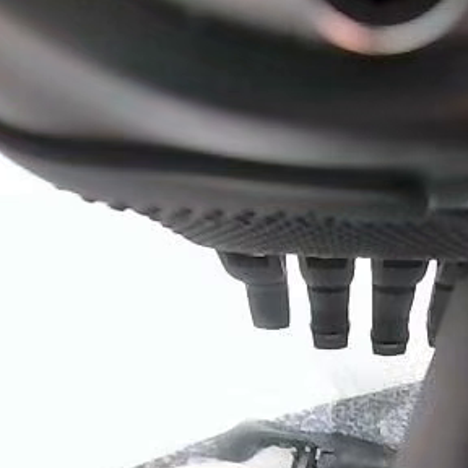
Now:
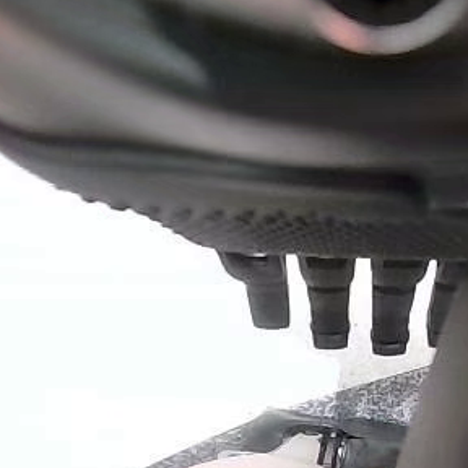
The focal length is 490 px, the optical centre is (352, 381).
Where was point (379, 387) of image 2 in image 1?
[358, 404]
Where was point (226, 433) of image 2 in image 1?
[201, 443]
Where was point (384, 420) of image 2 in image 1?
[360, 436]
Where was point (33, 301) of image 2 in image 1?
[13, 300]
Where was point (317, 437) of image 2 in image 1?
[290, 450]
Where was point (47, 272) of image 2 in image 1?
[30, 272]
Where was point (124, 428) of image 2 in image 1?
[97, 433]
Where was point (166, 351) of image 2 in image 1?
[145, 357]
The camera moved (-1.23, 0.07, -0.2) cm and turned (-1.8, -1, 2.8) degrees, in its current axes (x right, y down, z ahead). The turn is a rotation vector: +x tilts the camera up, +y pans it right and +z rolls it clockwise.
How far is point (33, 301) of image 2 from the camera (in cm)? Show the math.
Same point in image 1: (13, 300)
Lens distortion: small
Corrected for the turn = (13, 300) rotated by (1.8, 1, -2.8) degrees = (20, 302)
Shift in x = 20 - 33 = -13 px
Pixels from centre = 20 - 352 = -332 px
Depth = (focal length * move right - pixels from centre * move ahead) / shift = (490 * (-1.23) - (-332) * (-0.2)) / (-13) = (-602.7 - 66.4) / (-13) = -669.1 / (-13) = 51.5 cm
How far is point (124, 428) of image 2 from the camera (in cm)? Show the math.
Same point in image 1: (97, 433)
Lens distortion: small
Corrected for the turn = (97, 433) rotated by (1.8, 1, -2.8) degrees = (111, 429)
Shift in x = 111 - 124 = -13 px
Pixels from centre = 111 - 352 = -241 px
Depth = (focal length * move right - pixels from centre * move ahead) / shift = (490 * (-1.23) - (-241) * (-0.2)) / (-13) = (-602.7 - 48.2) / (-13) = -650.9 / (-13) = 50.1 cm
